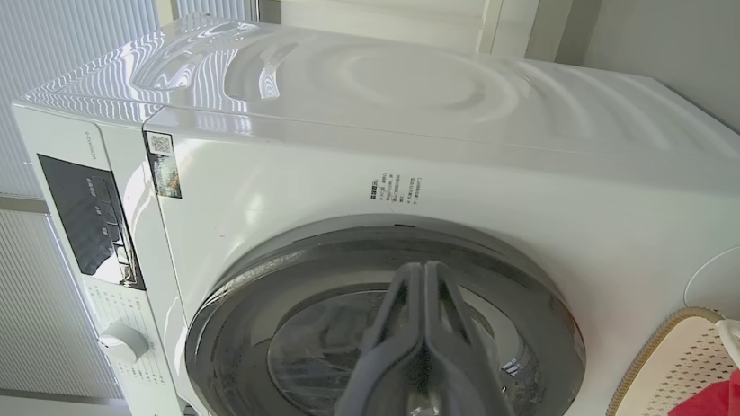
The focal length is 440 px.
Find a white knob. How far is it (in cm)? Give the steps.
Pixel: (124, 346)
Edge pixels: (106, 327), (138, 359)
Apparent size = √((138 - 106)² + (359 - 327)²) = 45 px
True size ≈ 4.9 cm
Depth = focal length × true size / apparent size = 440 × 4.9 / 45 = 47.9 cm
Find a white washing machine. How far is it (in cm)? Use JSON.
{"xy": [271, 159], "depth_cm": 39.6}
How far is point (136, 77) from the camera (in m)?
0.450
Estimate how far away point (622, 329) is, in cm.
49.8
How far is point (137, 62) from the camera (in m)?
0.480
